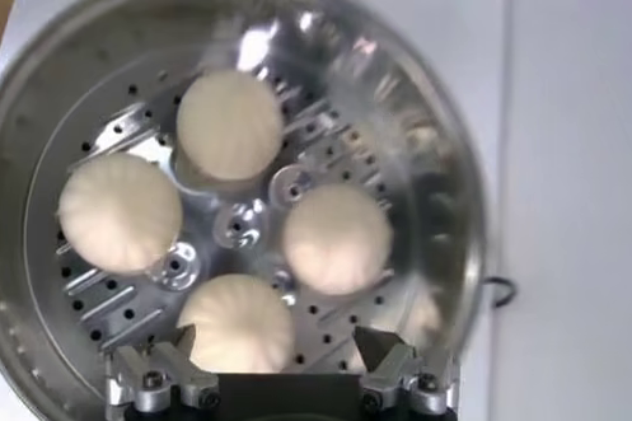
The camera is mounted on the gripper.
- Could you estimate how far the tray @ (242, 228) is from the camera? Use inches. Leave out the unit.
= 12.0
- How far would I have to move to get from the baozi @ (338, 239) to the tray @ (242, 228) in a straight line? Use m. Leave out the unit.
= 0.072
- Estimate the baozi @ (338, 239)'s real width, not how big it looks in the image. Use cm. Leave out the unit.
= 7.3
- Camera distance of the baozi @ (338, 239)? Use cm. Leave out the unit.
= 27.0
